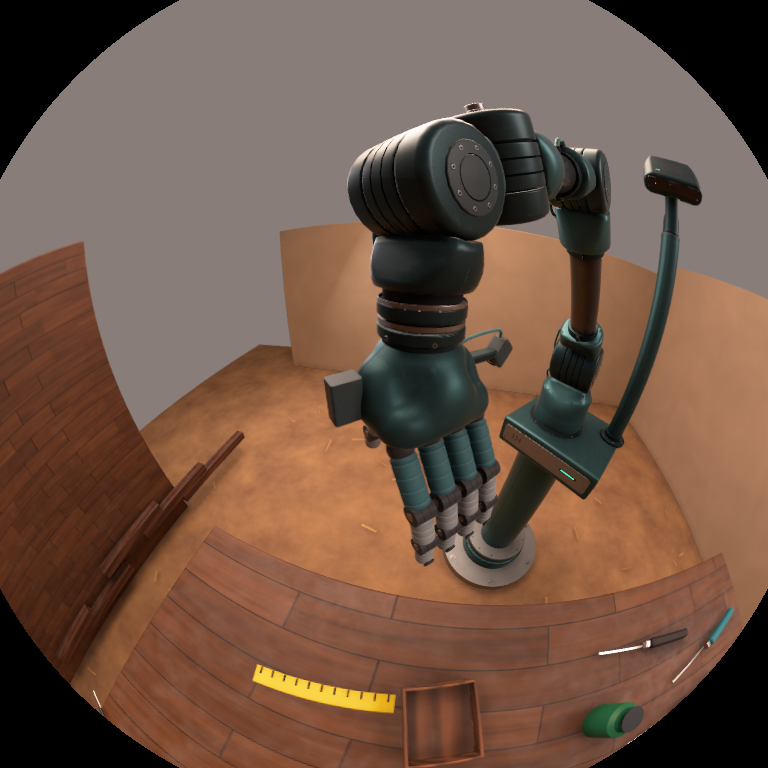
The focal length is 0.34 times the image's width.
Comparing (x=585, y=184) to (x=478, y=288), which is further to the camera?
(x=478, y=288)

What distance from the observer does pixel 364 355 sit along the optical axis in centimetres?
250.8

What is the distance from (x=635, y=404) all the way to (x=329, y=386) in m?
0.756

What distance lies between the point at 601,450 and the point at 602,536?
1.040 meters

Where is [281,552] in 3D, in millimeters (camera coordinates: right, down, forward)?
(-495, 813, 1018)

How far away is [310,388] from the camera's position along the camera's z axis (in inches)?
93.35

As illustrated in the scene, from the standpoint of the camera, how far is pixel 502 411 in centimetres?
204.0

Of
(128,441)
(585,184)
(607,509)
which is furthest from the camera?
(607,509)

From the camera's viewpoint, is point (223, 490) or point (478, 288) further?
point (478, 288)

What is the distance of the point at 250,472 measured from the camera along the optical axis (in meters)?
1.456

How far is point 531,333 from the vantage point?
1.991m

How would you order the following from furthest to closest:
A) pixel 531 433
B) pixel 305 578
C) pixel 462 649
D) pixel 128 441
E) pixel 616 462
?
pixel 616 462 > pixel 128 441 > pixel 531 433 > pixel 305 578 > pixel 462 649

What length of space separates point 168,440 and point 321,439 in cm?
135.9

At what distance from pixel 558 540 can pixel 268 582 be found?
1.383 meters

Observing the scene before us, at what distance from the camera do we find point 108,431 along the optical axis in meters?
0.680

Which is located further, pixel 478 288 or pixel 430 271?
pixel 478 288

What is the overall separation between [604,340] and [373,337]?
7.249 feet

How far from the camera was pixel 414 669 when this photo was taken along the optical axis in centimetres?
22.6

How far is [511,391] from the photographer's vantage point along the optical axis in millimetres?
2298

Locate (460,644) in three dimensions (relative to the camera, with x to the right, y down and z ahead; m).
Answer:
(0.123, 0.418, 0.258)

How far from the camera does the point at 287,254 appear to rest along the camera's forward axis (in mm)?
2173

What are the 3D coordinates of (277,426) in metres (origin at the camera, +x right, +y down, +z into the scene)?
(-0.814, 0.325, 1.875)

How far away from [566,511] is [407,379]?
162.1 cm
